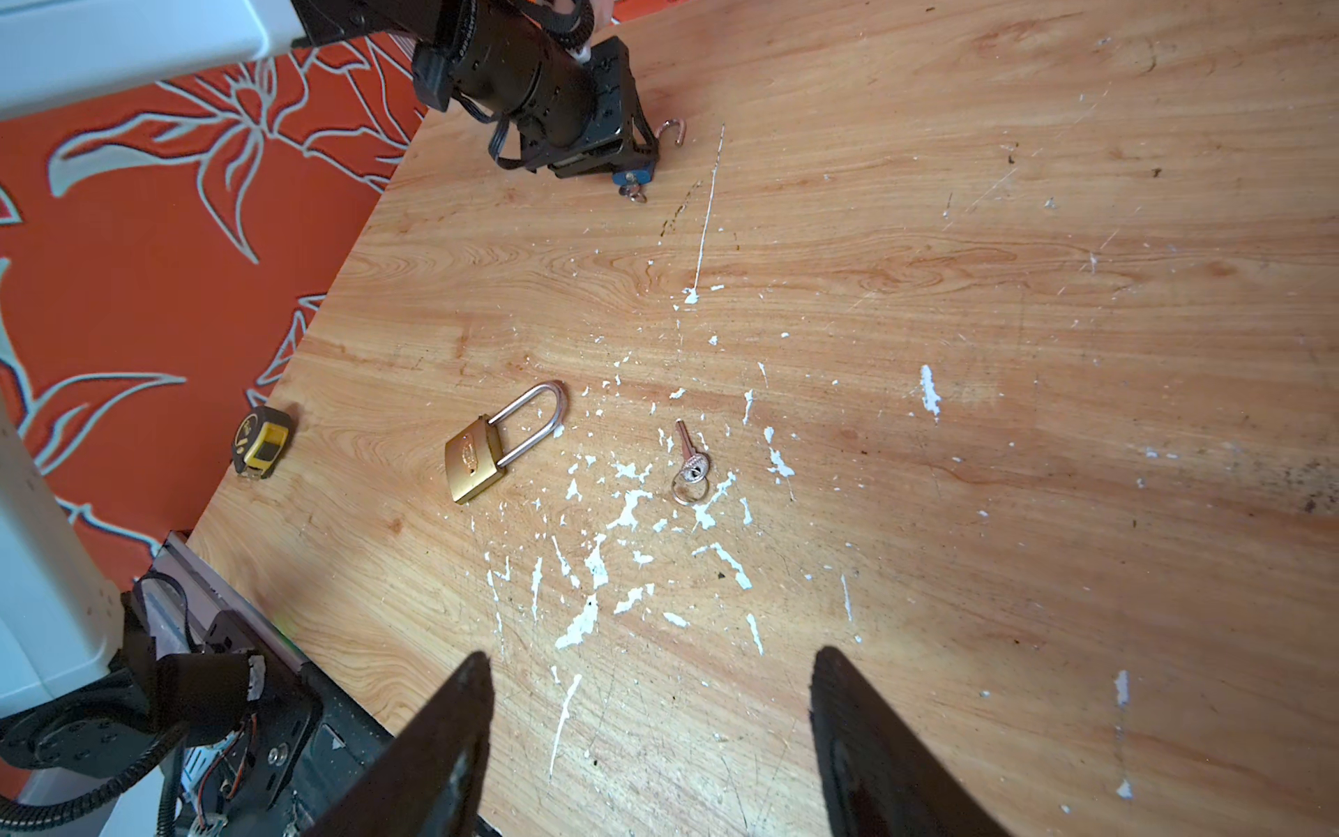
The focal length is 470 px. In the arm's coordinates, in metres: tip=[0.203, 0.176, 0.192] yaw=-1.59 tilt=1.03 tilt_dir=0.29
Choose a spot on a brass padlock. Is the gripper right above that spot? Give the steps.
Brass padlock: at (476, 460)
Going straight down, the gripper lands at: (809, 669)
Offset right in the picture ≈ -0.233 m
Offset up in the picture ≈ 0.138 m
Picture right, in the arm's axes = (cos(yaw), sin(yaw)) = (cos(-1.59), sin(-1.59)) = (-0.019, -1.000)
Picture up, in the arm's axes = (-sin(yaw), cos(yaw)) = (1.000, -0.019)
Move = offset right × picture right + offset up × picture up = -0.233 × (-0.019, -1.000) + 0.138 × (1.000, -0.019) = (0.142, 0.230) m
Goal = tip + move = (0.203, 0.176) + (0.142, 0.230) = (0.345, 0.406) m
Distance to move = √(0.142² + 0.230²) = 0.270 m
Lined up (within 0.02 m)? 0.270 ≥ 0.02, so no
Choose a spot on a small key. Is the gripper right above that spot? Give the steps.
Small key: at (694, 469)
Going straight down, the gripper lands at: (809, 669)
Offset right in the picture ≈ -0.055 m
Offset up in the picture ≈ 0.108 m
Picture right, in the arm's axes = (cos(yaw), sin(yaw)) = (cos(-1.59), sin(-1.59)) = (-0.019, -1.000)
Picture up, in the arm's axes = (-sin(yaw), cos(yaw)) = (1.000, -0.019)
Move = offset right × picture right + offset up × picture up = -0.055 × (-0.019, -1.000) + 0.108 × (1.000, -0.019) = (0.109, 0.053) m
Goal = tip + move = (0.203, 0.176) + (0.109, 0.053) = (0.312, 0.229) m
Distance to move = √(0.109² + 0.053²) = 0.121 m
Lined up (within 0.02 m)? 0.121 ≥ 0.02, so no
